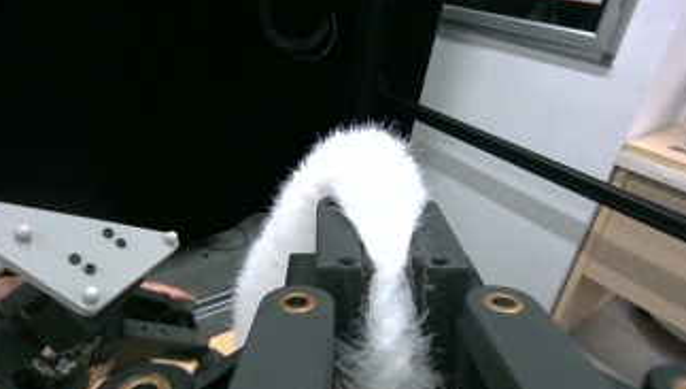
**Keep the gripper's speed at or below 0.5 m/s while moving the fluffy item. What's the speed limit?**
The speed limit is 0.5 m/s.

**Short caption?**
Gripper holding something soft and fluffy

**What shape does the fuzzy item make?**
A curved, upside-down U

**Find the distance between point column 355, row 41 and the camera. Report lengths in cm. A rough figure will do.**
137 centimeters

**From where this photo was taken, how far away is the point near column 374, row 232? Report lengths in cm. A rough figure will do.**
10 centimeters

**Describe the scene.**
A black gripper pinches a fluffy white item that arches up and droops over to the left. A grey metal plate with bolts sits at the left, in front of a large black backdrop. A pale wall, a black bar and light wooden furniture are on the right.

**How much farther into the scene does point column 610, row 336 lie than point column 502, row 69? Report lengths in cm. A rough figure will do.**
23 centimeters

